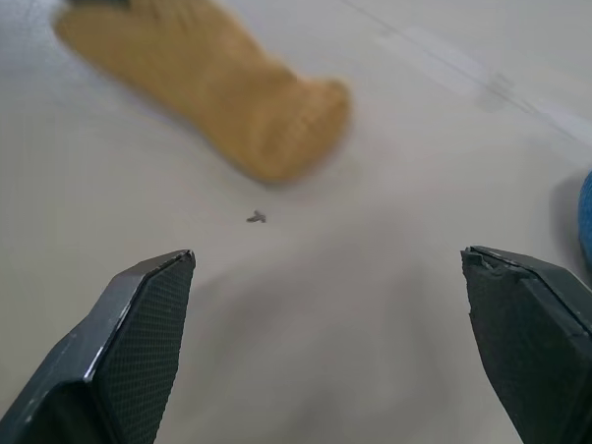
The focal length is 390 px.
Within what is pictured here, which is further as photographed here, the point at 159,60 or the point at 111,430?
the point at 159,60

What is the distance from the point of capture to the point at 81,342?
61 millimetres

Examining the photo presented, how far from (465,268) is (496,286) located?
0.018m

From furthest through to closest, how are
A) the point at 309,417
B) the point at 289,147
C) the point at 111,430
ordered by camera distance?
the point at 289,147 → the point at 309,417 → the point at 111,430

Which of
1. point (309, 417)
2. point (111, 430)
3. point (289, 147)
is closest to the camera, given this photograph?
point (111, 430)

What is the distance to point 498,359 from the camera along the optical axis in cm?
8.0

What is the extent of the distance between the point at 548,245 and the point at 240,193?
14.8 centimetres

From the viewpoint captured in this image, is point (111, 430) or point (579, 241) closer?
point (111, 430)

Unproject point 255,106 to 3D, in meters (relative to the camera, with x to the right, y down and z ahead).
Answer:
(-0.021, -0.058, 0.196)

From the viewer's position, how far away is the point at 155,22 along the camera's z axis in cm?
19.1

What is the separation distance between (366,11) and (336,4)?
26 millimetres

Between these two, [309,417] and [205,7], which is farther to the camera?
[205,7]

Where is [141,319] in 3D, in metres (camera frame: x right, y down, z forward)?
(-0.028, 0.018, 0.069)

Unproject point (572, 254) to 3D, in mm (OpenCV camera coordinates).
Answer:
(131, 16, 183)

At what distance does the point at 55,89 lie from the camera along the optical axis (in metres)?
0.209

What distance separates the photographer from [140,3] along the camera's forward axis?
191 millimetres

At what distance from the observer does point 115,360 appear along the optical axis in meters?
0.060

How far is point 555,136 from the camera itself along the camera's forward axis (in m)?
0.247

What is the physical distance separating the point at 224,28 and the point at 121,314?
0.619 ft

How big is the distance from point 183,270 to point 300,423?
5.0 cm

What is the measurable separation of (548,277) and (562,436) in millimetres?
26

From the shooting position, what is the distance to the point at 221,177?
7.27 inches

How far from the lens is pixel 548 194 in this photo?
0.207 meters
